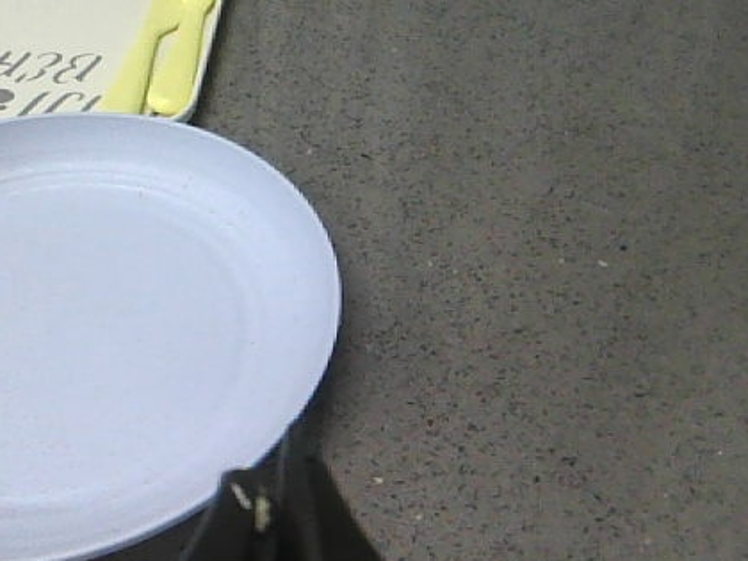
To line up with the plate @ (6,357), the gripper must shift left.
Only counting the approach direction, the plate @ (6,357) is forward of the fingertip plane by 21.9 cm.
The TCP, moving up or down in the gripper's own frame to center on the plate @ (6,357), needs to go 7.5 cm down.
